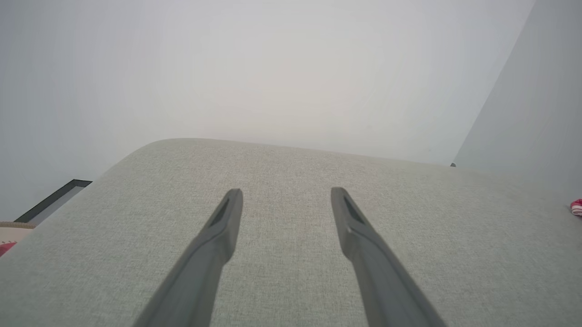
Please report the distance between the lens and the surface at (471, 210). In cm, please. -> 33.9 centimetres.
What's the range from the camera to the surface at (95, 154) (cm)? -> 81.9 centimetres.
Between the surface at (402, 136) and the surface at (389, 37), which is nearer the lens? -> The surface at (389, 37).
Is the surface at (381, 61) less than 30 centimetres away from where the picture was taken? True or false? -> False.
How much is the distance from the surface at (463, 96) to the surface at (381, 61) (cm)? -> 28.0 centimetres.
